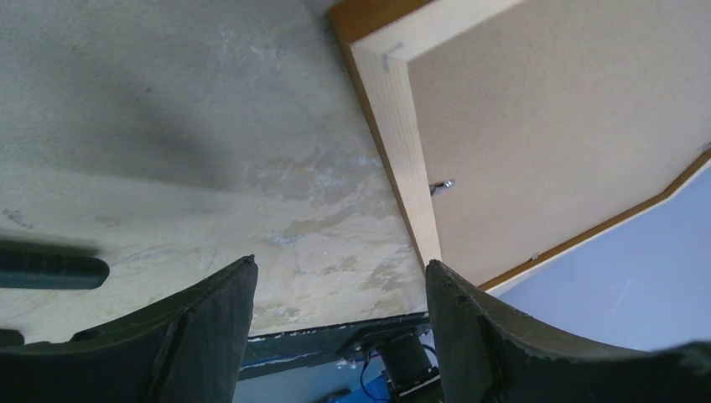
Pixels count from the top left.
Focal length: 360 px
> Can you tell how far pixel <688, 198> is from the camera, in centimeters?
55.4 centimeters from the camera.
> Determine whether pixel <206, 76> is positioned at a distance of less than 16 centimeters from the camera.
Yes
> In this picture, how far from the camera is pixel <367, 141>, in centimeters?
Looks like 16.4 centimeters.
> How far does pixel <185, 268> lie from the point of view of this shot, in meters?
About 0.188 meters from the camera.
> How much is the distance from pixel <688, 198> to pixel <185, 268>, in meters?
It comes to 0.706 meters.
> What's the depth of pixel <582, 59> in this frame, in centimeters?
That's 16.6 centimeters.
